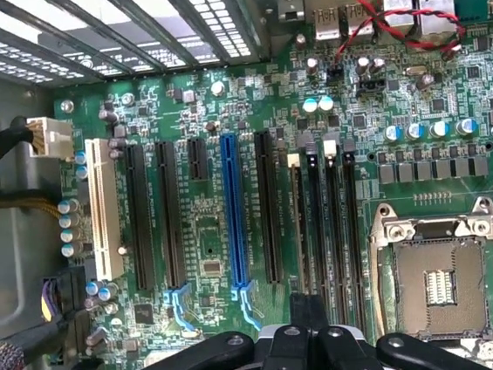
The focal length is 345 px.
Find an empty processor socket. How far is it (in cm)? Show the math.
Pixel: (438, 279)
Edge pixels: (437, 239), (444, 338)
Span in pixels = sqrt((444 - 437)**2 + (338 - 239)**2) = 99 px
Real span ~ 5.8 cm
Depth = focal length * real span / span in pixels = 345 * 5.8 / 99 = 20.2 cm
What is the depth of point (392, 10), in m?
0.173
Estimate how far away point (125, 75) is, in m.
0.214
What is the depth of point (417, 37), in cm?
18.0
